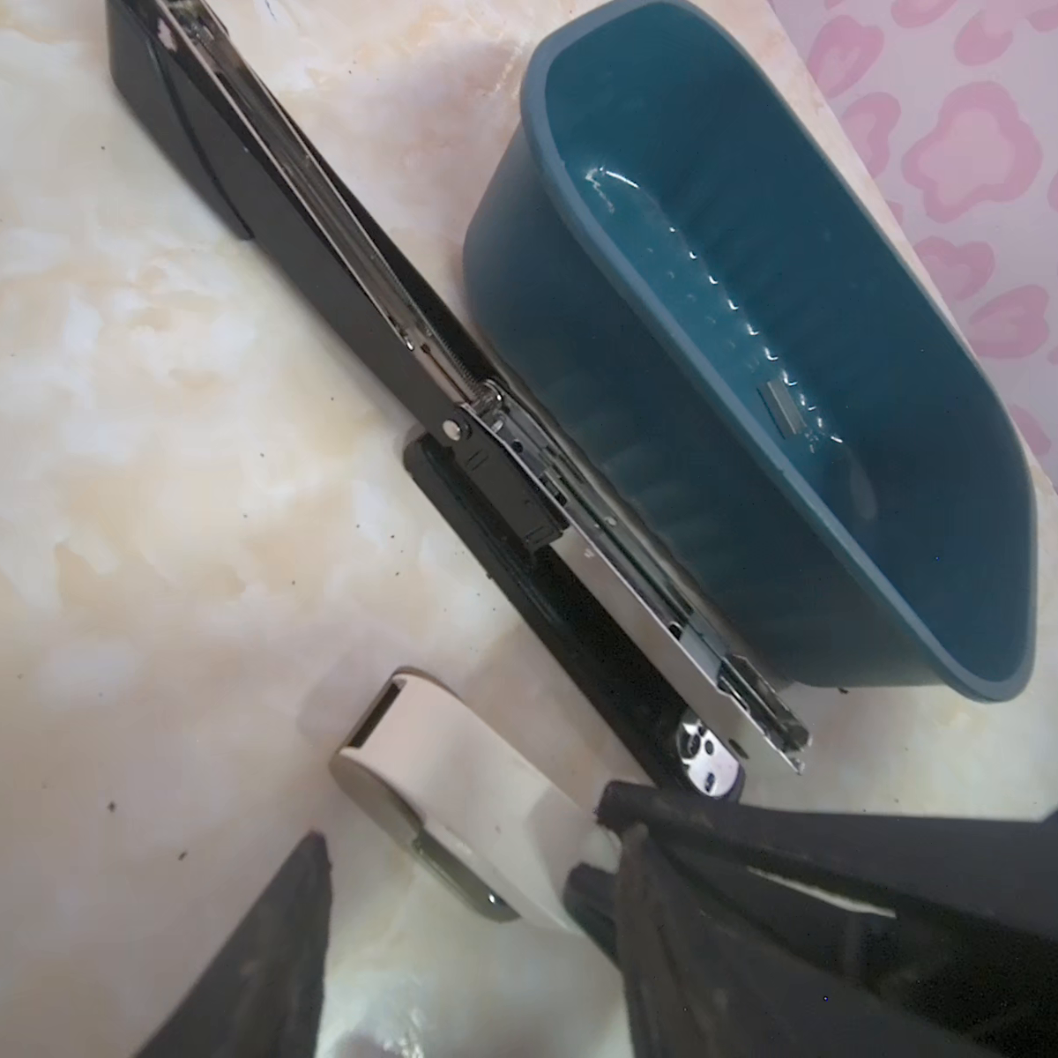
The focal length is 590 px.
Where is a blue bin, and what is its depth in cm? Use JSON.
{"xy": [696, 299], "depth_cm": 28.3}
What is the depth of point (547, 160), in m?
0.150
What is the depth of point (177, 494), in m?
0.148
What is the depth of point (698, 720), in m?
0.191
